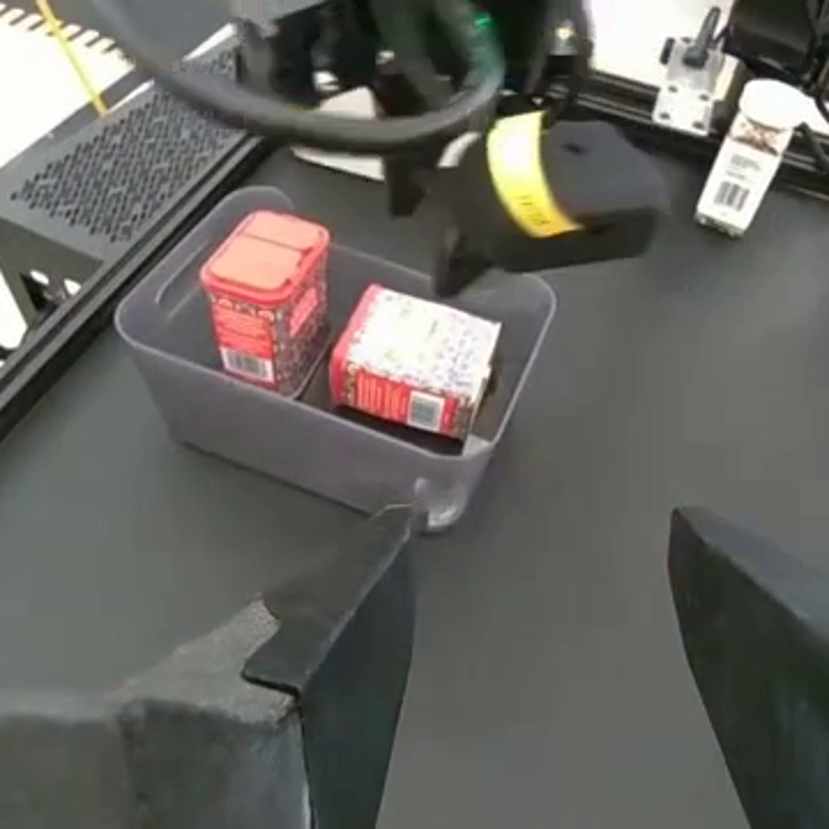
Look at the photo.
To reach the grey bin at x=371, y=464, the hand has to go left.
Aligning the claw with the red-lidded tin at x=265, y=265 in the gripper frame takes 4.6 in to the left and 0.0 in up.
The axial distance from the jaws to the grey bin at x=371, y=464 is 9.5 in.
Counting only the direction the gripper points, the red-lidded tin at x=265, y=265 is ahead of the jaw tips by 11.4 in.
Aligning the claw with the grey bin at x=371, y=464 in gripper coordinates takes 2.4 in to the left and 3.5 in down.
